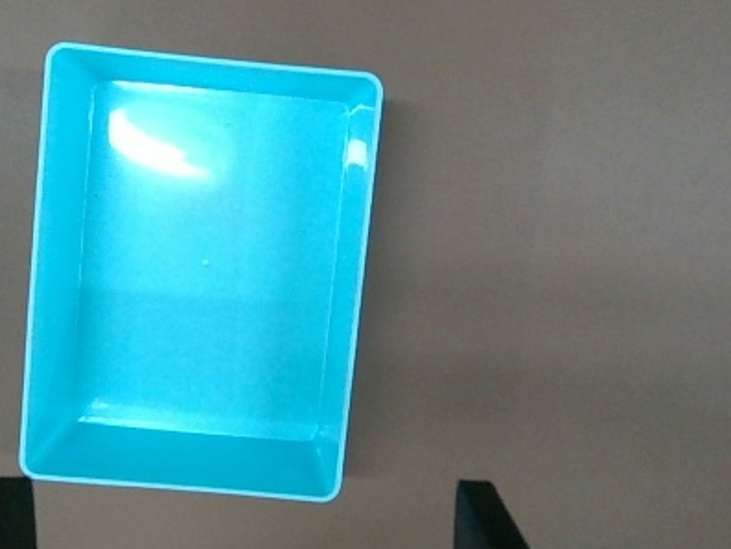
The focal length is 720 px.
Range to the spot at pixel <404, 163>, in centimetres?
~62.5 centimetres.
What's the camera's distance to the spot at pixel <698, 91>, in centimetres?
~65.6 centimetres.
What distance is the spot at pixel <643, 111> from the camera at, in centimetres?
~65.1 centimetres.
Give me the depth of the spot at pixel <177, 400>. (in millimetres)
~621 millimetres.
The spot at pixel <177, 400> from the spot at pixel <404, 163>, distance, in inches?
~11.4 inches.
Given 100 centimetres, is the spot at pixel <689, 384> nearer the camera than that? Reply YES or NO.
YES.
